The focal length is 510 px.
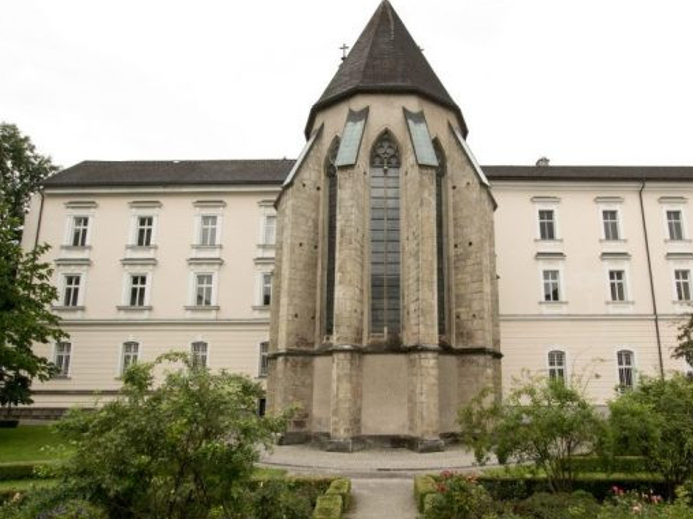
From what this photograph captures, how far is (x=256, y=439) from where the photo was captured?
249 inches

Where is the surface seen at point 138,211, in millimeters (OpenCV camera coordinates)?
(-12233, -2838, 32355)

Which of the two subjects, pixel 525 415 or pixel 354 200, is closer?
pixel 525 415

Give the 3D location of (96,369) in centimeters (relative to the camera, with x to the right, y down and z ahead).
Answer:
(-1368, 614, 2978)

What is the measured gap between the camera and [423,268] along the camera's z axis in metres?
17.9

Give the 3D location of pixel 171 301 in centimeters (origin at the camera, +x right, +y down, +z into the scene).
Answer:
(-995, 246, 3080)

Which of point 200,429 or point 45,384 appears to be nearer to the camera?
point 200,429

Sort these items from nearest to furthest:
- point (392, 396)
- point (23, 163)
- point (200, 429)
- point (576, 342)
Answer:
point (200, 429) → point (392, 396) → point (576, 342) → point (23, 163)

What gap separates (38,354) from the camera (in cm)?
2986

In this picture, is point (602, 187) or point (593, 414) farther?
point (602, 187)

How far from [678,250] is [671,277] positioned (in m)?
1.78

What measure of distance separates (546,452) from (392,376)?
27.7 ft

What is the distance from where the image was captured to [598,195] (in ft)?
98.2

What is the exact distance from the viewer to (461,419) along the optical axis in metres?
10.8

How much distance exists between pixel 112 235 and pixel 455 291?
2193cm

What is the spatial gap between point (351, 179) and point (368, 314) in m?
5.06

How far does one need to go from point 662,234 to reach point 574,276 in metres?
5.99

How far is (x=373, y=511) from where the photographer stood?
982cm

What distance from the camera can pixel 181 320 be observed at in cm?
3036

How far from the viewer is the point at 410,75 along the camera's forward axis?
2176 cm

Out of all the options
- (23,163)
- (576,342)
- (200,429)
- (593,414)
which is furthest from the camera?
(23,163)

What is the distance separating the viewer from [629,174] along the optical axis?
32610mm

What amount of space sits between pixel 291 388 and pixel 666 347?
21.4 m
